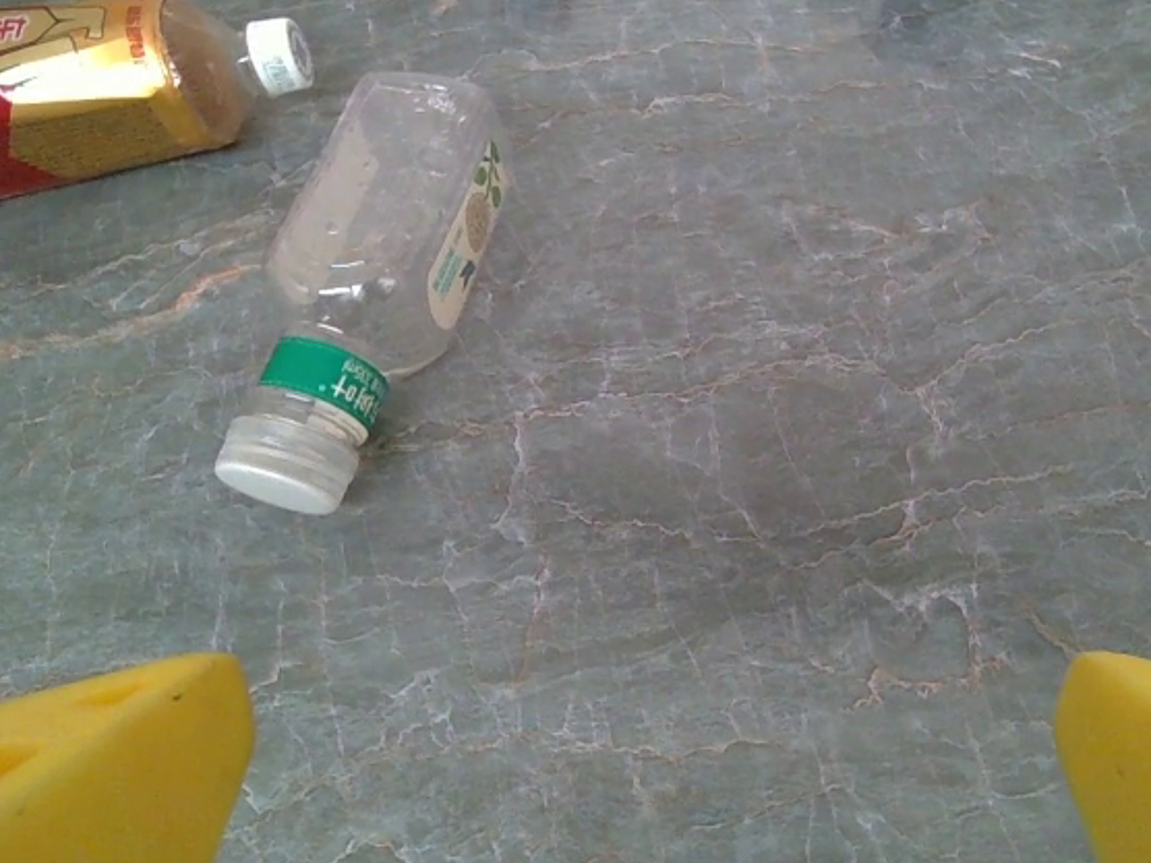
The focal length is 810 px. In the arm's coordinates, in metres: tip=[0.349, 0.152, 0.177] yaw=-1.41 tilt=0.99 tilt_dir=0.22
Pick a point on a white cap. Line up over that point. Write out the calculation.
White cap: pixel (276, 42)
Spot straight below the gripper: (701, 794)
Gap right in the image ≈ -0.170 m
Gap up in the image ≈ 0.282 m
Image right, in the arm's axes = (cos(yaw), sin(yaw)) = (cos(-1.41), sin(-1.41)) = (0.160, -0.987)
Image up, in the arm's axes = (-sin(yaw), cos(yaw)) = (0.987, 0.160)
Move = gap right · image right + gap up · image up = -0.170 · (0.160, -0.987) + 0.282 · (0.987, 0.160) = (0.251, 0.213) m
New position = tip + move = (0.349, 0.152) + (0.251, 0.213) = (0.600, 0.365) m
Distance to move = √(0.251² + 0.213²) = 0.329 m
Already lined up (within 0.02 m)? 0.329 ≥ 0.02, so no
